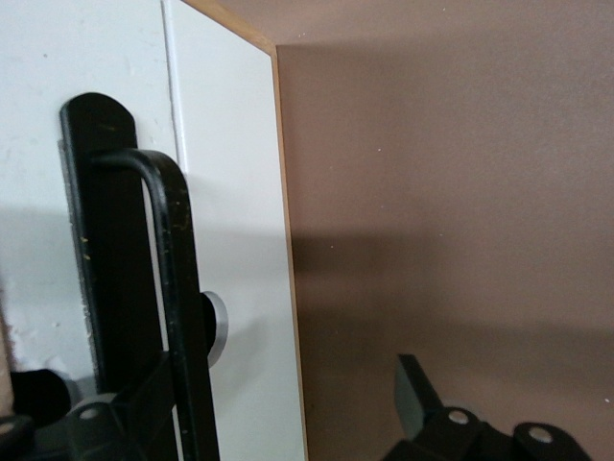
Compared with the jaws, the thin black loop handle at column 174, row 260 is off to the left.
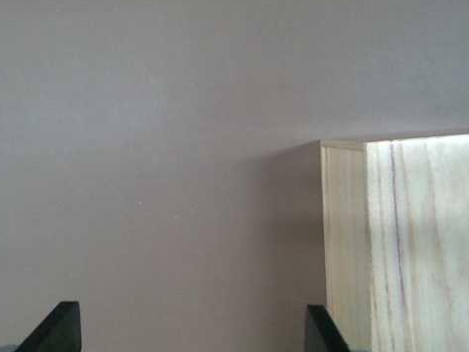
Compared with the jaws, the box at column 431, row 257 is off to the right.
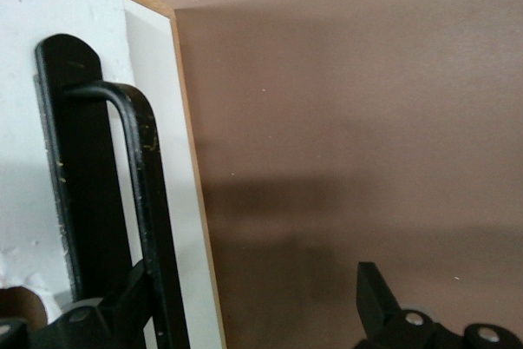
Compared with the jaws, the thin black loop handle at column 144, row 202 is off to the left.
